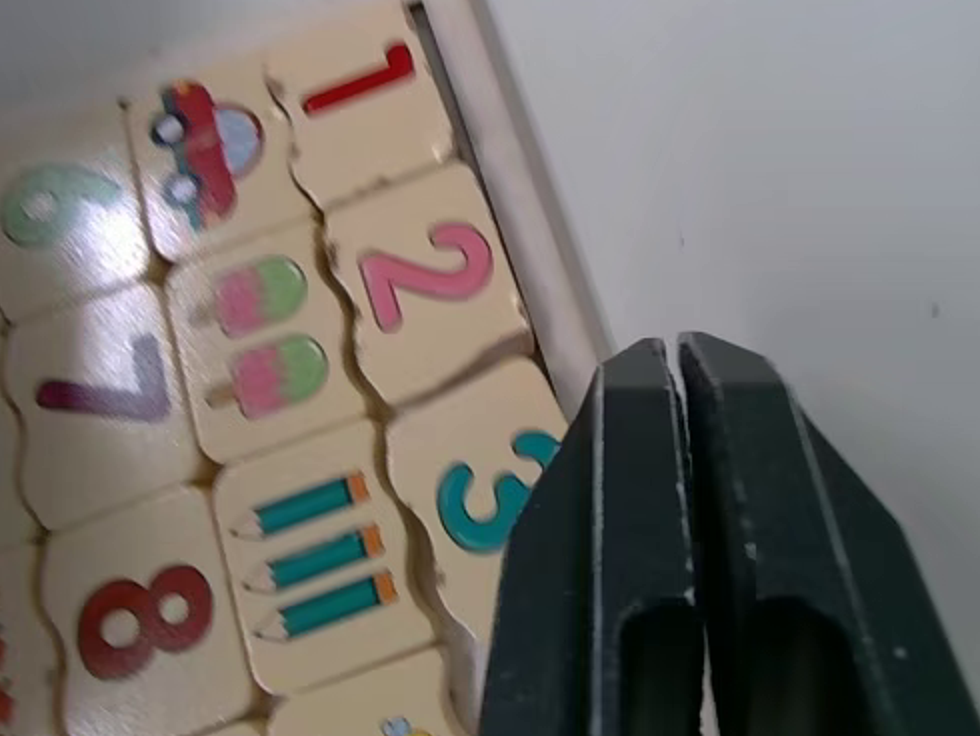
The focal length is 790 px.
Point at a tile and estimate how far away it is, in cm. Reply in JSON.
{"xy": [137, 597], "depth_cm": 12.1}
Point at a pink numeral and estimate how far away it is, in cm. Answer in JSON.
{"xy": [385, 273], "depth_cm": 13.1}
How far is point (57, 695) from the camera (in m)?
0.119
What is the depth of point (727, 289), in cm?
13.2
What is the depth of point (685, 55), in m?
0.143
